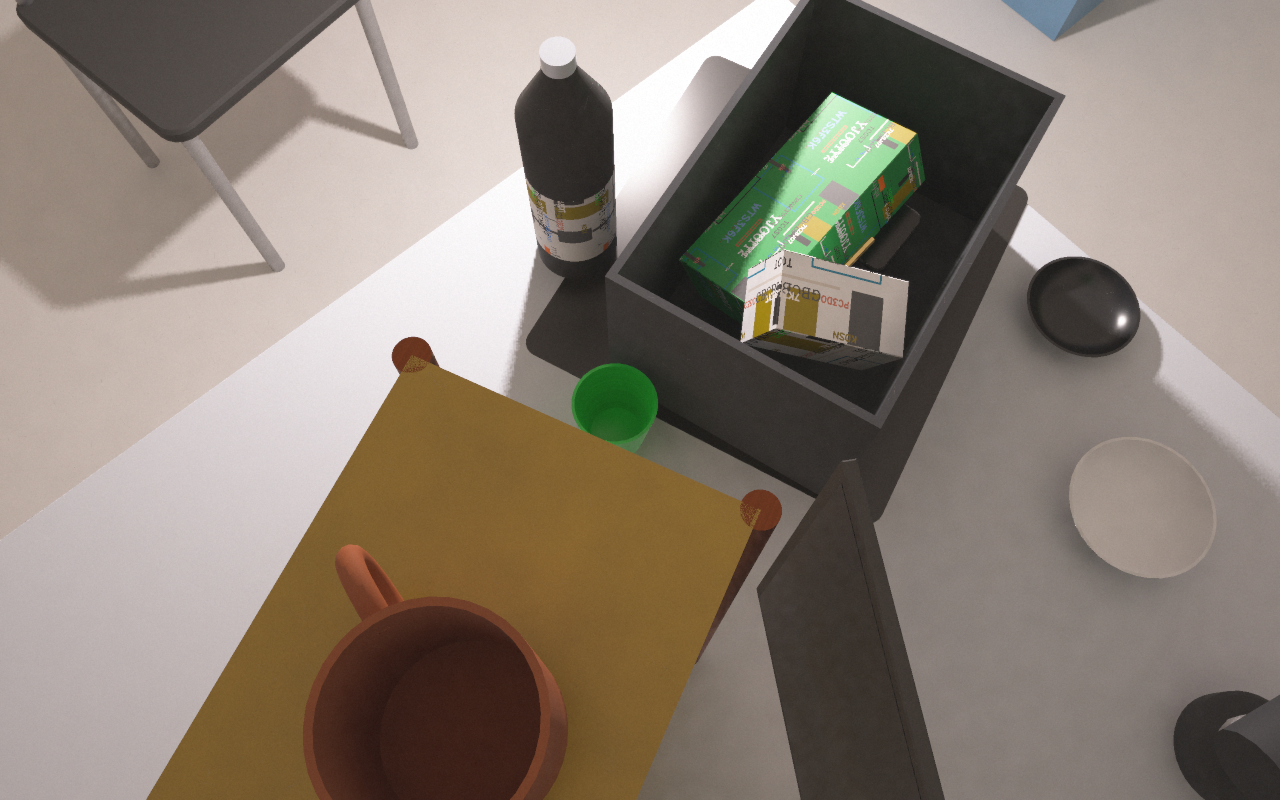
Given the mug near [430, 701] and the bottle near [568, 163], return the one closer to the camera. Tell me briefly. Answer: The mug is nearer.
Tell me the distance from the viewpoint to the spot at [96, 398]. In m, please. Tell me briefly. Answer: The camera is 1.857 m from the spot at [96, 398].
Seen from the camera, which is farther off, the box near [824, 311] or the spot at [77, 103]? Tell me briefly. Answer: The spot at [77, 103].
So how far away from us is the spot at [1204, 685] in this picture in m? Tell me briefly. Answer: It's about 0.927 m away.
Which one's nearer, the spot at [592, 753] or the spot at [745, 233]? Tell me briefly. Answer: Going with the spot at [592, 753].
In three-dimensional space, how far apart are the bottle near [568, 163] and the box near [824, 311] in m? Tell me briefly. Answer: 0.262 m
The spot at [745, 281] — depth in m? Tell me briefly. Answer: Approximately 0.890 m.
